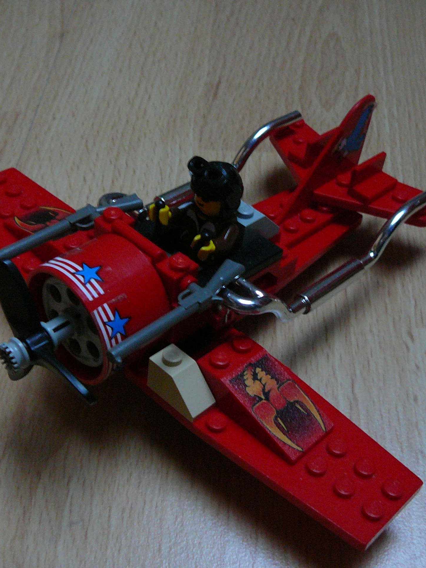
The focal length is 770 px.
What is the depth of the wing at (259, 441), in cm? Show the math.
Edges: (159, 351), (386, 526)
True size ≈ 6.9 cm
Size in the image = √((386 − 159)² + (526 − 351)²) = 287 px
Depth = focal length × true size ÷ size in the image = 770 × 6.9 ÷ 287 = 18.5 cm
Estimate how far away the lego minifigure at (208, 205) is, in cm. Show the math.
Edges: (198, 156), (198, 260)
True size ≈ 2.7 cm
Size in the image = 260 − 156 = 104 px
Depth = focal length × true size ÷ size in the image = 770 × 2.7 ÷ 104 = 20.0 cm
